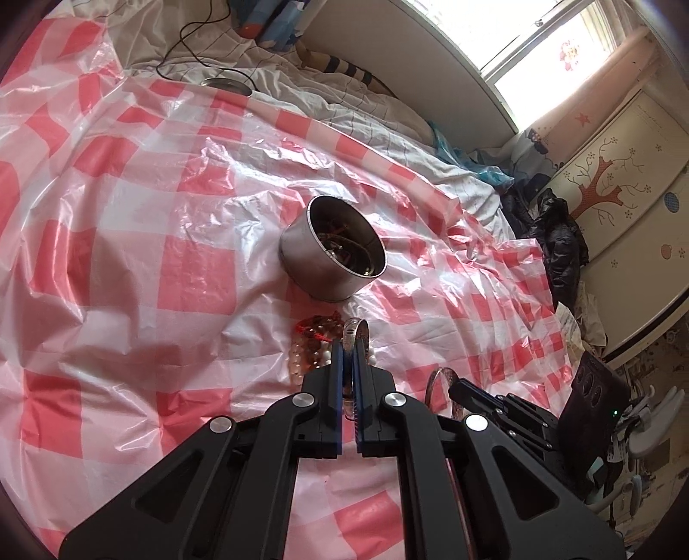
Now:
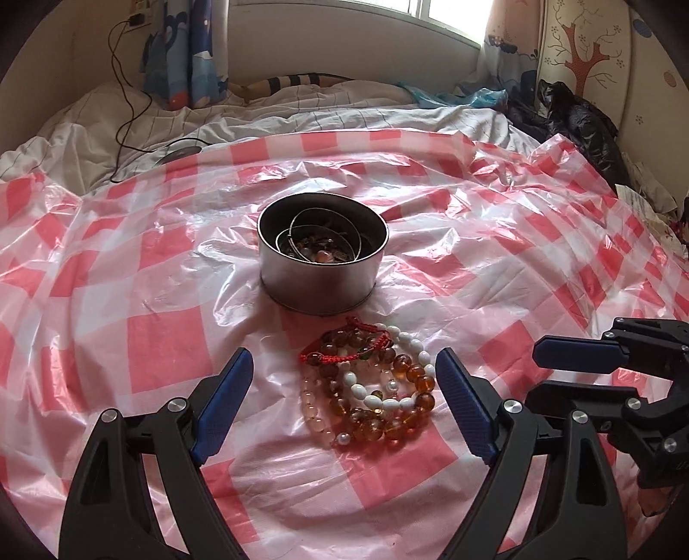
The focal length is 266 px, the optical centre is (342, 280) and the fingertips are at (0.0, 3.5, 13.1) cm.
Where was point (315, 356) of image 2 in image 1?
[311, 331]
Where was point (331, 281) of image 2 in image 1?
[337, 279]
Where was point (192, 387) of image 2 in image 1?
[215, 321]
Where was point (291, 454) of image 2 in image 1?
[275, 395]
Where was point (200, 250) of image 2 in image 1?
[242, 200]
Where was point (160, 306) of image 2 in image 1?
[199, 236]
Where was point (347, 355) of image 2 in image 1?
[327, 338]
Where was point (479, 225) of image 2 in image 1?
[437, 283]
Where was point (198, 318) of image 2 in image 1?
[232, 262]
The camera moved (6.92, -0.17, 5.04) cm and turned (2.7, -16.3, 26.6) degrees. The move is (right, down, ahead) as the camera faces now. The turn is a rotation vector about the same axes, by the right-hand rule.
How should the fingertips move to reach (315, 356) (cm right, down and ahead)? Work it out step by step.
In image 1: (311, 331)
Lens distortion: small
Corrected for the turn = (311, 331) rotated by (-2.7, 16.3, -26.6) degrees = (415, 336)
Disparity in x = 415 - 315 = 100 px
Pixels from centre = 415 - 342 = 73 px
Depth = (focal length × move right - pixels from centre × move ahead) / disparity = (266 × 6.92 - 73 × 5.04) / 100 = (1840.72 - 367.92) / 100 = 1472.8 / 100 = 14.7 cm
Right of the camera = (x - centre x) × depth / focal length = (315 - 342) × 14.7 / 266 = -1.5 cm
Down from the camera = (y - centre y) × depth / focal length = (356 - 280) × 14.7 / 266 = 4.2 cm
From the fingertips = (right, down, depth) - fingertips = (-1.5, 4.2, 14.7) - (0.0, 3.5, 13.1) = (-1.5, 0.7, 1.6) cm
Would the fingertips close on that exact spot? maybe
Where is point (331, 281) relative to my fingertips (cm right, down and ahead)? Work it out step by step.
In image 1: (337, 279)
Lens distortion: small
Corrected for the turn = (337, 279) rotated by (-2.7, 16.3, -26.6) degrees = (415, 276)
Disparity in x = 415 - 331 = 84 px
Pixels from centre = 415 - 342 = 73 px
Depth = (focal length × move right - pixels from centre × move ahead) / disparity = (266 × 6.92 - 73 × 5.04) / 84 = (1840.72 - 367.92) / 84 = 1472.8 / 84 = 17.5 cm
Right of the camera = (x - centre x) × depth / focal length = (331 - 342) × 17.5 / 266 = -0.7 cm
Down from the camera = (y - centre y) × depth / focal length = (281 - 280) × 17.5 / 266 = 0.1 cm
From the fingertips = (right, down, depth) - fingertips = (-0.7, 0.1, 17.5) - (0.0, 3.5, 13.1) = (-0.7, -3.4, 4.4) cm
Would the fingertips close on that exact spot? no
